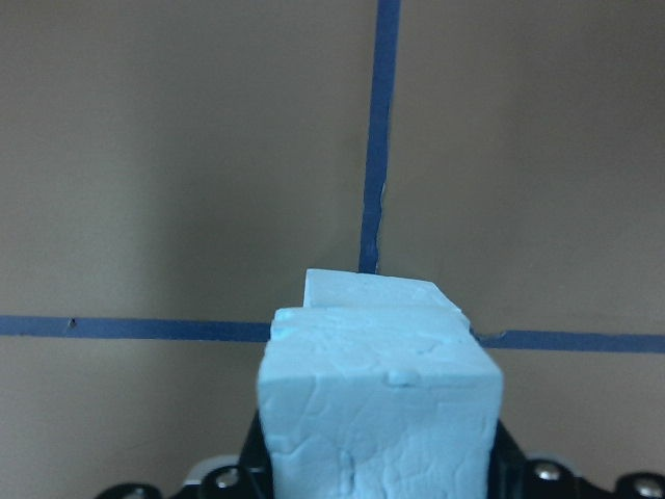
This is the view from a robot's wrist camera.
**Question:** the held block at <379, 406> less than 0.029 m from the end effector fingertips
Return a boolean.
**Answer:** false

